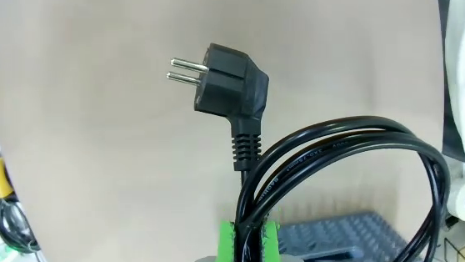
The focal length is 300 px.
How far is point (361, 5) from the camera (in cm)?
28.5
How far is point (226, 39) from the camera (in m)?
0.293
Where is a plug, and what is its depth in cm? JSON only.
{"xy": [222, 88], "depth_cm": 13.7}
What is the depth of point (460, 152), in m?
0.345
